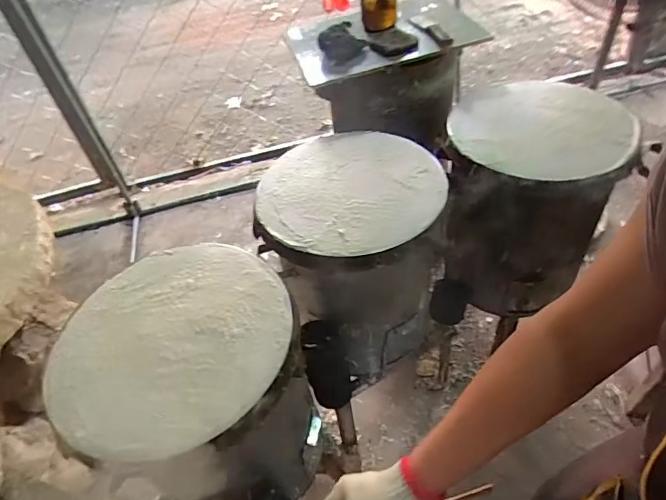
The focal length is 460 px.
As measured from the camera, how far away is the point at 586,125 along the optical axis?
1001 millimetres

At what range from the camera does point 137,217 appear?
2.258 metres

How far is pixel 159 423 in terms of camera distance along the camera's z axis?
2.113ft

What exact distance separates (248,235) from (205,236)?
0.246m

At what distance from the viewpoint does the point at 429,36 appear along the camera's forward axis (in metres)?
1.302

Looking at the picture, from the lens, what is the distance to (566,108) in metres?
1.045

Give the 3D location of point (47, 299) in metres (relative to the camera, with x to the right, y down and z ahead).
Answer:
(-0.824, 0.141, 1.319)

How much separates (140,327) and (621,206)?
110.8 centimetres

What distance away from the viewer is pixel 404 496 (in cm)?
45.5

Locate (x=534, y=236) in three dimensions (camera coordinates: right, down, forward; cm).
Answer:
(48.4, -3.2, 110.0)

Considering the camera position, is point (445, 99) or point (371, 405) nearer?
point (445, 99)

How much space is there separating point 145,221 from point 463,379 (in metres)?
1.677

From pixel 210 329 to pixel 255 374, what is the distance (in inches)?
4.54

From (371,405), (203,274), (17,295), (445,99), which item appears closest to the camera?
(203,274)

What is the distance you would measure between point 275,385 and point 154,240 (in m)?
1.648

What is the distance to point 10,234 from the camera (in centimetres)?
111.9

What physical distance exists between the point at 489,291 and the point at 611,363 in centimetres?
88.0

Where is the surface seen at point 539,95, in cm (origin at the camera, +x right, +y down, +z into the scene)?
(51.1, -38.3, 113.3)

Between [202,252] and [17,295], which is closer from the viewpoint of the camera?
[202,252]

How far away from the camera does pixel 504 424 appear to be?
44.6cm

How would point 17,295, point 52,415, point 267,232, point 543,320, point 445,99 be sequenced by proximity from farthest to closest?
point 445,99 → point 17,295 → point 267,232 → point 52,415 → point 543,320

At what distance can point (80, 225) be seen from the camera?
2287 mm
